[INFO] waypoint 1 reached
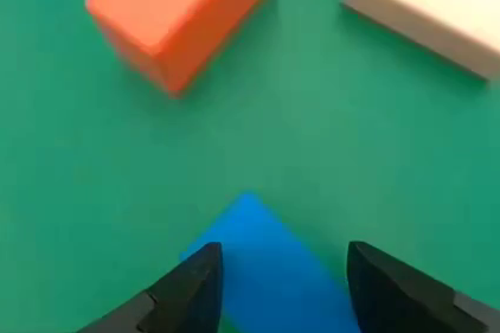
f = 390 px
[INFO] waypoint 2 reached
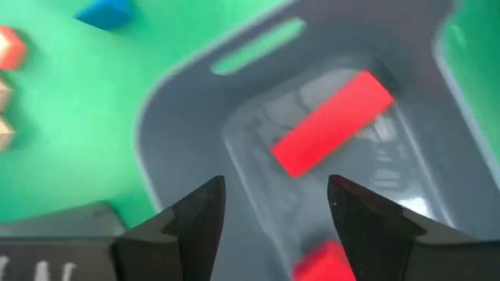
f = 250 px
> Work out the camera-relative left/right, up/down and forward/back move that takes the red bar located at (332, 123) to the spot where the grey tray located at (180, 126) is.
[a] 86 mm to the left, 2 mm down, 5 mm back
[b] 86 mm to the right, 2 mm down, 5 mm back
[a]
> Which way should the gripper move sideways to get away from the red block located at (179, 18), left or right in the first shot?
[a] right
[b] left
[a]
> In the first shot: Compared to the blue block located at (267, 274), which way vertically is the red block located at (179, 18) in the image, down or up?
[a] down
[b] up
[b]
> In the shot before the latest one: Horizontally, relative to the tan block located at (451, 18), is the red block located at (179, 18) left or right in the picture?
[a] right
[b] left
[b]
